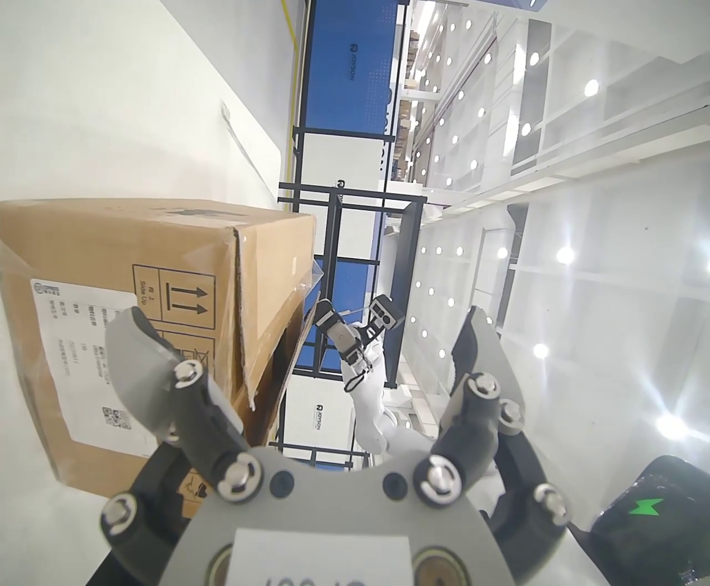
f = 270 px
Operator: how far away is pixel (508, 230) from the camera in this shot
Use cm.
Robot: About 553.9 centimetres
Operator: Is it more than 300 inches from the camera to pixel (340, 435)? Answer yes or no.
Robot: No
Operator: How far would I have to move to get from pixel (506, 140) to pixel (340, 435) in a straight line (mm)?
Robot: About 6252 millimetres
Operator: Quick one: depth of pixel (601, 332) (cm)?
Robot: About 379.7 centimetres
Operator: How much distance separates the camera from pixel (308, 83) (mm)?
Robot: About 2761 millimetres
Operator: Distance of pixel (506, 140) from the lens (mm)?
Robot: About 5168 millimetres
